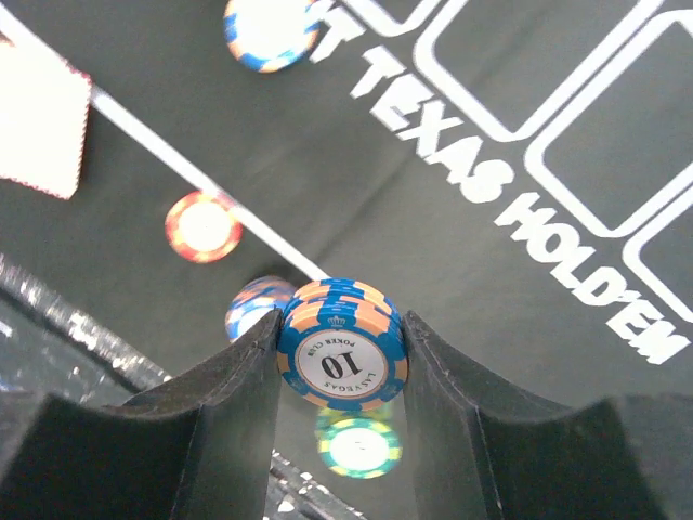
<question>how much farther is the red chip seen at [203, 226] compared to the surface at [444, 66]
[cm] Tell me briefly.</question>
<answer>Around 3.2 cm, I think.</answer>
<question>Report the depth value at the green chip seen at [357, 446]. [cm] Tell me briefly.</question>
<answer>21.8 cm or so.</answer>
<question>From the camera, how far is the blue-white chip seen at [255, 307]? [cm] Tell me briefly.</question>
<answer>Somewhere near 22.7 cm.</answer>
